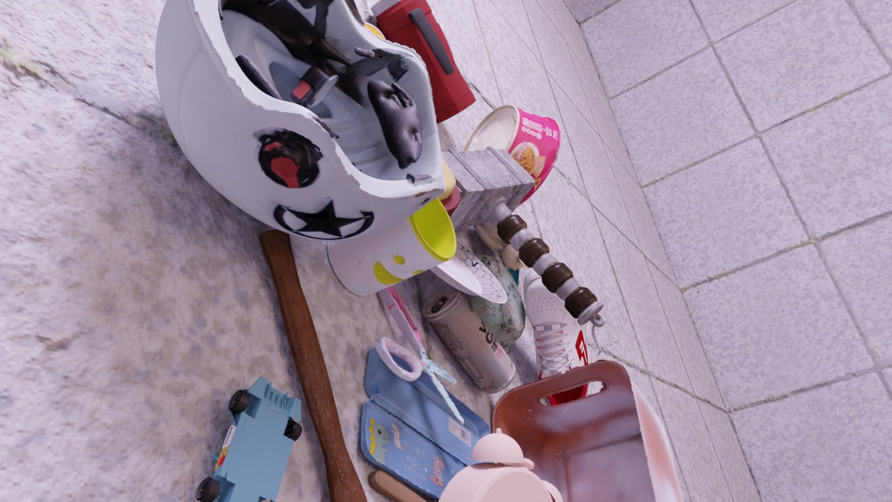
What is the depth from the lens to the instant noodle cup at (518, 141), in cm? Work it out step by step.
Edge pixels: (487, 114), (549, 173)
Real size across the line of sight ≈ 13.6 cm
Size in pixels = sqrt((549 - 487)^2 + (173 - 114)^2) = 86 px
Focal length ≈ 640 px
Depth = focal length * real size / size in pixels = 640 * 13.6 / 86 = 101.2 cm
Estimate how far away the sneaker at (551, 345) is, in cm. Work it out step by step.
Edge pixels: (533, 270), (561, 403)
Real size across the line of sight ≈ 19.6 cm
Size in pixels = sqrt((561 - 533)^2 + (403 - 270)^2) = 136 px
Depth = focal length * real size / size in pixels = 640 * 19.6 / 136 = 92.2 cm
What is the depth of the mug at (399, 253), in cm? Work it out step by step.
Edge pixels: (334, 273), (453, 224)
Real size across the line of sight ≈ 13.1 cm
Size in pixels = sqrt((453 - 334)^2 + (273 - 224)^2) = 129 px
Depth = focal length * real size / size in pixels = 640 * 13.1 / 129 = 65.0 cm
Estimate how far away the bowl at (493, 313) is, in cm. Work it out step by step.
Edge pixels: (476, 255), (525, 321)
Real size across the line of sight ≈ 11.5 cm
Size in pixels = sqrt((525 - 476)^2 + (321 - 255)^2) = 82 px
Depth = focal length * real size / size in pixels = 640 * 11.5 / 82 = 89.8 cm
